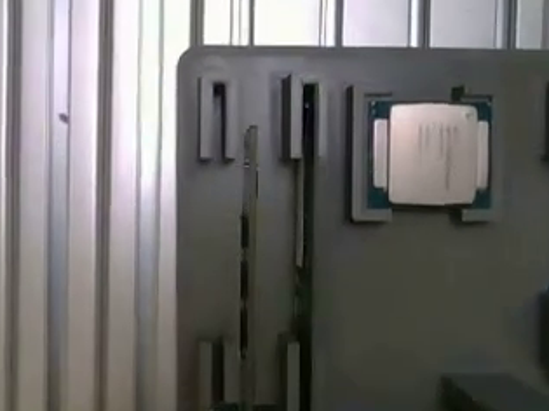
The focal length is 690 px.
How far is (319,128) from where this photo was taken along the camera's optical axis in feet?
0.908

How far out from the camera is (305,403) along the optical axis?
0.288 m

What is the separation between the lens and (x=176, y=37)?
300 mm

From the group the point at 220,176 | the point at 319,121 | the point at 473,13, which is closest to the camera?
the point at 319,121

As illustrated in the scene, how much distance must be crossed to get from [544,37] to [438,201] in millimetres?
96

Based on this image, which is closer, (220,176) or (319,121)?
(319,121)

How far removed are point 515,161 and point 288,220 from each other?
10.4 centimetres

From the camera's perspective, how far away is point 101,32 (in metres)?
0.297

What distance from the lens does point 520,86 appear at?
31.5 cm

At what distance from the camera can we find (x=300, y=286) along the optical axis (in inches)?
11.72

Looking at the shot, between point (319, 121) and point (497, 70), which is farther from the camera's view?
point (497, 70)

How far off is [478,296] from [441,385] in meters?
0.043

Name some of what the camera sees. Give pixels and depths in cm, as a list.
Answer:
- ram (250, 260): 29.8 cm

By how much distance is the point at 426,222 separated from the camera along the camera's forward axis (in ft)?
1.017

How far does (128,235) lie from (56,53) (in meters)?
0.087

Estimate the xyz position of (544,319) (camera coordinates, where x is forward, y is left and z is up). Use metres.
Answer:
(0.316, -0.118, -0.050)

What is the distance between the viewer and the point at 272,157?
0.299 metres

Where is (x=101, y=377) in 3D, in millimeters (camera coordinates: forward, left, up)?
(300, 77, -77)
